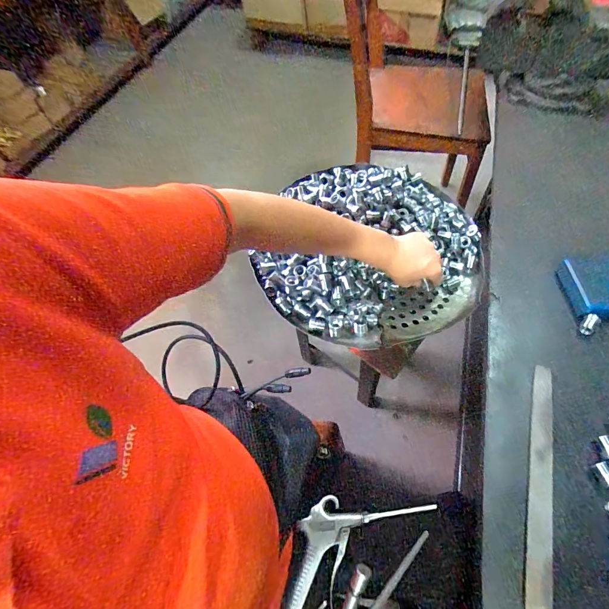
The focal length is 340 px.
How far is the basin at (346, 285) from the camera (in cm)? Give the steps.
Edge pixels: (248, 257), (482, 257)
True size: about 38.0 cm
Apparent size = 482 - 248 = 234 px
Depth = focal length * true size / apparent size = 340 * 38.0 / 234 = 55.2 cm
